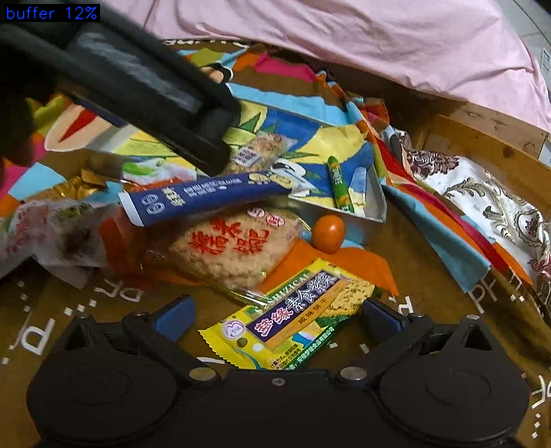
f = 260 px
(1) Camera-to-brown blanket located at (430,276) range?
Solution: 204 millimetres
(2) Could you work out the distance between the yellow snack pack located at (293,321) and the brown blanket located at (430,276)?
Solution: 145 millimetres
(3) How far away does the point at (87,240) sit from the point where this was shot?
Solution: 145 millimetres
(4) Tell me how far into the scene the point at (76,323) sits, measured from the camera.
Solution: 67 millimetres
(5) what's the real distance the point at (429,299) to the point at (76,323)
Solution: 228 millimetres
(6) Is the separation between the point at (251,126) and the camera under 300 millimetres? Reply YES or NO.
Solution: NO
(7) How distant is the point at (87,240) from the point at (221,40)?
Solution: 635 millimetres
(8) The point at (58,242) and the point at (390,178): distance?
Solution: 379 millimetres
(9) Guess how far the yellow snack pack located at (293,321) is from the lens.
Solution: 142 millimetres
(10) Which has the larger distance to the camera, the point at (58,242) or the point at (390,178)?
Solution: The point at (390,178)
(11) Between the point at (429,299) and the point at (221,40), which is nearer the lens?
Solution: The point at (429,299)
